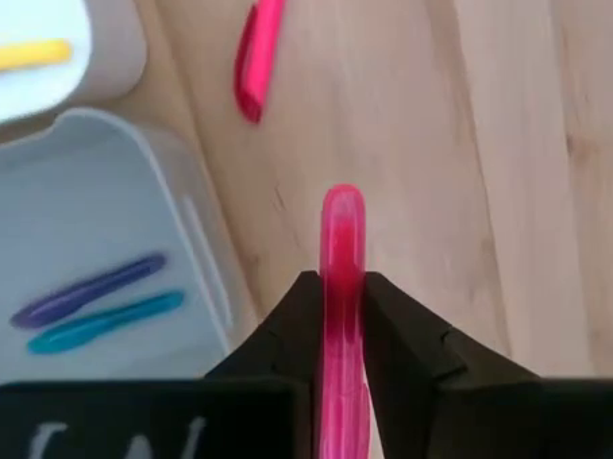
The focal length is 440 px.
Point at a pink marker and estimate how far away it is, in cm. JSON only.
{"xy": [340, 297], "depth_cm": 9.9}
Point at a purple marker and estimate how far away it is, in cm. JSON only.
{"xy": [89, 288], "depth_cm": 23.4}
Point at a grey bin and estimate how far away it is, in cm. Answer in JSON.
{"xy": [193, 230], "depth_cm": 16.3}
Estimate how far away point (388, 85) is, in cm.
21.8
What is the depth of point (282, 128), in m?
0.221
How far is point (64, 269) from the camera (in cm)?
23.3
